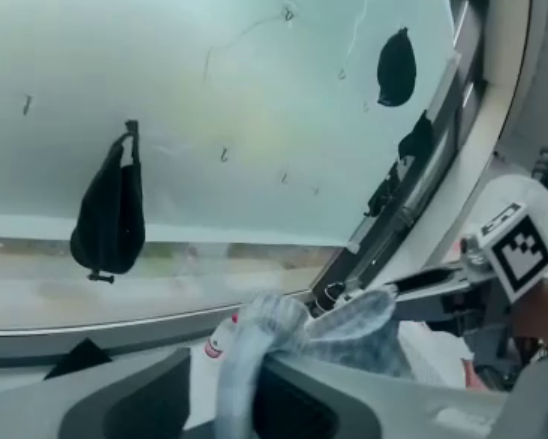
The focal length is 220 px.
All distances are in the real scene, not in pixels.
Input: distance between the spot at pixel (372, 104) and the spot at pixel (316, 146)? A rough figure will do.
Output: 271 mm
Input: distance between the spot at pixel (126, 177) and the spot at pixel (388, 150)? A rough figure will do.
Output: 1018 mm
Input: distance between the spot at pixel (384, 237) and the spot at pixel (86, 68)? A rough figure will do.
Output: 1370 mm
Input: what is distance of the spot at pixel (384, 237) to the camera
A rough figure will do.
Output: 1241 mm
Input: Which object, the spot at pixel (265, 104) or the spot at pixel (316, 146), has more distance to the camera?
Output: the spot at pixel (316, 146)
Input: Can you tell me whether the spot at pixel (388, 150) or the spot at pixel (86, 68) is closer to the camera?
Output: the spot at pixel (86, 68)
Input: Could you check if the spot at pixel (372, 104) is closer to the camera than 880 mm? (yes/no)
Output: yes
